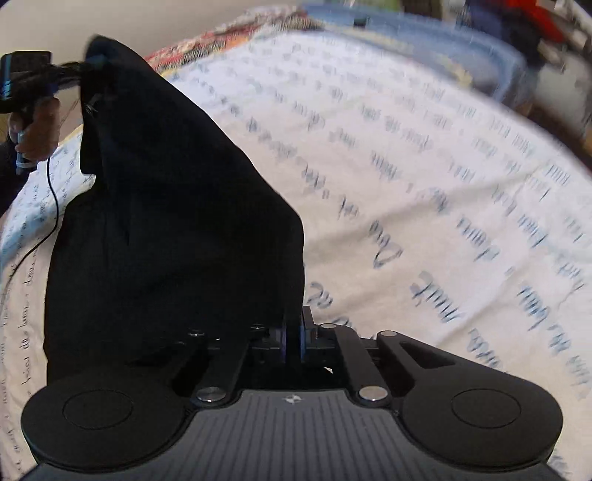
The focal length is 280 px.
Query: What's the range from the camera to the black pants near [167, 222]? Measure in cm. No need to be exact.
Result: approximately 22 cm
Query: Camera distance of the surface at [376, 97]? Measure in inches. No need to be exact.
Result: approximately 14 in
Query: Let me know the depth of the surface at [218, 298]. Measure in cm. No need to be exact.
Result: approximately 17 cm
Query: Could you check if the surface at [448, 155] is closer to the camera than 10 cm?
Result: no
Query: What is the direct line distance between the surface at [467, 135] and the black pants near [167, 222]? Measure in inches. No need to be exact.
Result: approximately 14 in
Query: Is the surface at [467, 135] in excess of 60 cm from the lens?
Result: no
